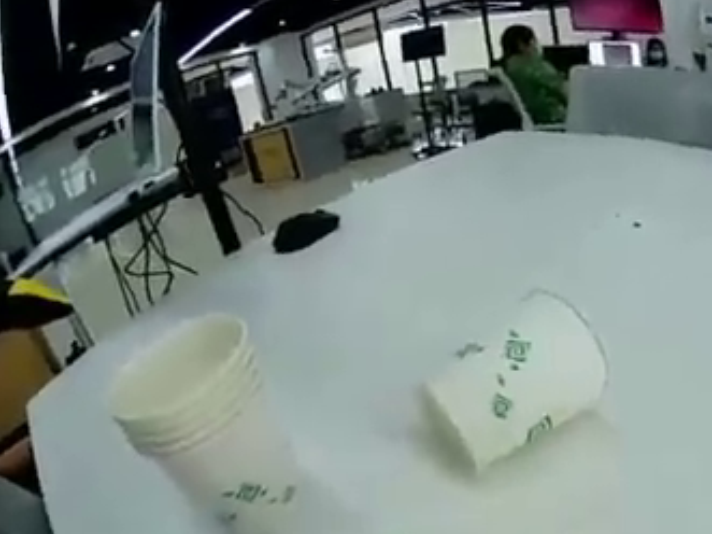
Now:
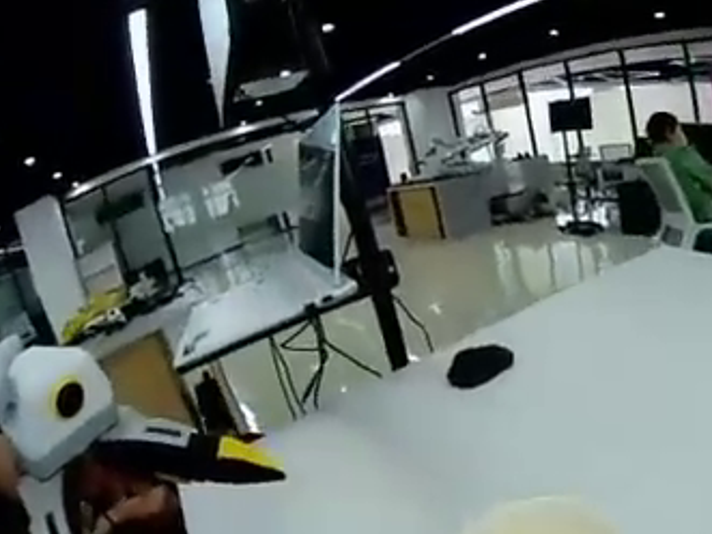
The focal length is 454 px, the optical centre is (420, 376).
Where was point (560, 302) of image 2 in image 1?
[394, 180]
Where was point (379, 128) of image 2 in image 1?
[231, 81]
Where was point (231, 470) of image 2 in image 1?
[23, 308]
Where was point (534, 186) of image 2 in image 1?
[389, 119]
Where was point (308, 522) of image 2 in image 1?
hidden
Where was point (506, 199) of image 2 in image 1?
[360, 133]
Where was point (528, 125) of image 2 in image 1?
[381, 61]
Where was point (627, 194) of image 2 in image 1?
[482, 118]
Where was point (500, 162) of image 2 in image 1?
[353, 98]
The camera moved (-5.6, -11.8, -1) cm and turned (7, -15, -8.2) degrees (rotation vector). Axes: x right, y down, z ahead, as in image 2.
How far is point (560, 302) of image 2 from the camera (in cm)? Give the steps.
In image 1: (394, 180)
Lens distortion: too large to triangulate
Depth ≈ 82.5 cm
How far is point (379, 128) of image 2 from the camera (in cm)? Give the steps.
In image 1: (231, 81)
Lens distortion: too large to triangulate
Depth ≈ 525.5 cm
